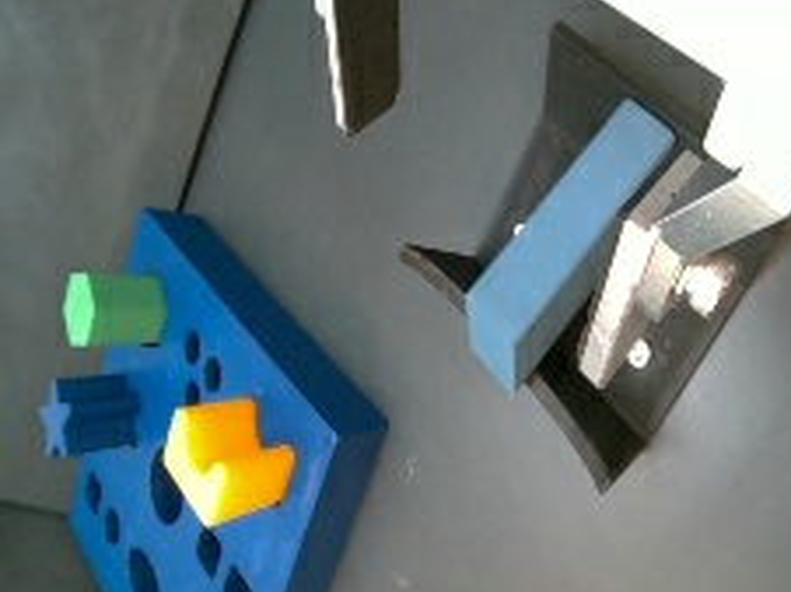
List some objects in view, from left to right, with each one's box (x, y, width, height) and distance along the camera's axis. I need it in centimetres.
- blue star-shaped block: [38, 375, 102, 84]; 38.4 cm
- green hexagonal block: [63, 273, 105, 74]; 35.8 cm
- yellow block: [164, 399, 130, 126]; 31.8 cm
- blue rectangular block: [466, 102, 210, 290]; 21.2 cm

